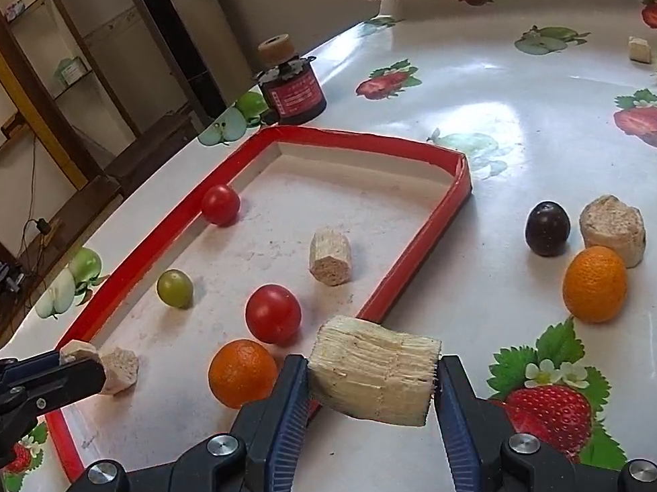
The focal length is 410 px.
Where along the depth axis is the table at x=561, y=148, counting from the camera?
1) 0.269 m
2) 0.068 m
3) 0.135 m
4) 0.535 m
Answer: 1)
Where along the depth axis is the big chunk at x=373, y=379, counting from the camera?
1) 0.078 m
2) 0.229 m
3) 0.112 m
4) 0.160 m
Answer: 3)
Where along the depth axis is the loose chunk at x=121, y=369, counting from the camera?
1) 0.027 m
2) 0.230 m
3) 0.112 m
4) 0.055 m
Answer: 2)
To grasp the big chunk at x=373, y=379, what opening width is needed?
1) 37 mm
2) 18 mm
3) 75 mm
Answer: 1)
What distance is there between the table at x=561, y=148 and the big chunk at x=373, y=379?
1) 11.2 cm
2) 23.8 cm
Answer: 2)
